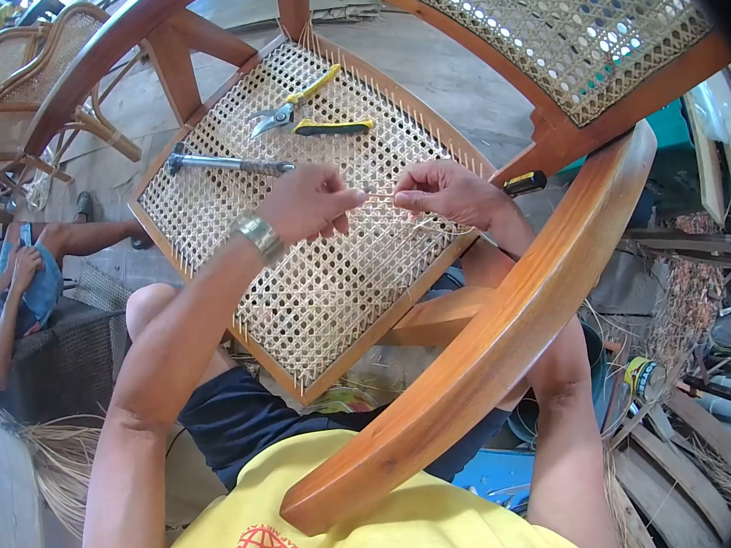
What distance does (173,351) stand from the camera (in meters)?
0.227

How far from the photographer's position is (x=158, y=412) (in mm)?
212

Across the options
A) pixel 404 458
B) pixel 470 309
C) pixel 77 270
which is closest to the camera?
pixel 404 458

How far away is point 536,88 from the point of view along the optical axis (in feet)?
0.768

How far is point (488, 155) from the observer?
89.3 centimetres

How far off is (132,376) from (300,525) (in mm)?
194

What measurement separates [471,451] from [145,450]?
44.2 centimetres

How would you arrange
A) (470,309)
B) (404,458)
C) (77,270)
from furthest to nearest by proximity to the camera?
(77,270)
(470,309)
(404,458)

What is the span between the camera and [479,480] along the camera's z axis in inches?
22.17

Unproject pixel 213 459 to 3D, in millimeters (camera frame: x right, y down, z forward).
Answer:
(-245, 307, 387)

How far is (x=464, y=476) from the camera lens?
0.564 m

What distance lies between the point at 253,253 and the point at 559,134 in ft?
1.137

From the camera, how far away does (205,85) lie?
844 mm

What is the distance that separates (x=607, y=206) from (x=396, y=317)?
31.6 centimetres

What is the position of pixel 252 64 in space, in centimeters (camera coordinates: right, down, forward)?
(-18.8, -38.0, 41.8)

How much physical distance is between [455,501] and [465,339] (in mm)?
163

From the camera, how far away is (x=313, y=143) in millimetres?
429

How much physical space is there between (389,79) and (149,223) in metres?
0.480

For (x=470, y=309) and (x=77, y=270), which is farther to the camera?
(x=77, y=270)

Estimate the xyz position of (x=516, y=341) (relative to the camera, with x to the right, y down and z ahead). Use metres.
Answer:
(0.097, 0.041, 0.173)

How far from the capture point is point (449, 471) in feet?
1.337

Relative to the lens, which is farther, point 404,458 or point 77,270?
point 77,270
